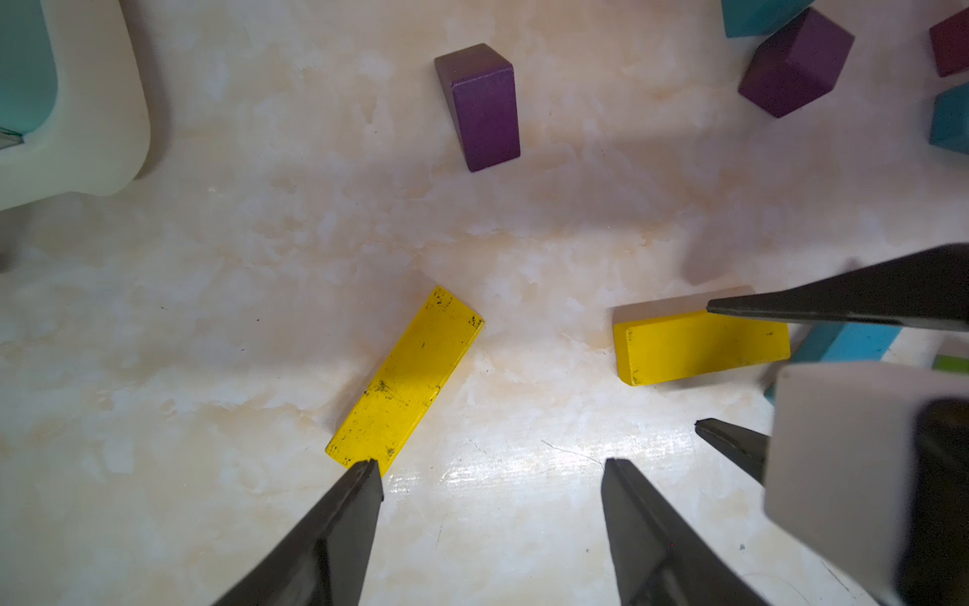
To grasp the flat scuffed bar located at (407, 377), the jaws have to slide left.
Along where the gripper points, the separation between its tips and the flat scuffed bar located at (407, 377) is 0.063 meters.
